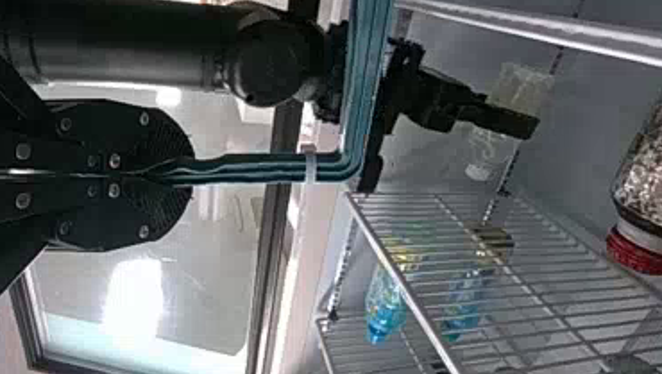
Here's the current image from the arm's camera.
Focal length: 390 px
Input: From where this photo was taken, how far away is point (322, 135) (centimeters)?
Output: Close to 58.0 centimeters.
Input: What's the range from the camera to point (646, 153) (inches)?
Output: Roughly 9.5 inches from the viewpoint.
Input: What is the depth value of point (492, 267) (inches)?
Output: Close to 22.4 inches.
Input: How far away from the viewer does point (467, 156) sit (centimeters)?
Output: The depth is 66.2 centimeters.
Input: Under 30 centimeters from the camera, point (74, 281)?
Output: no
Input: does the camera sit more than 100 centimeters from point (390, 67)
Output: no
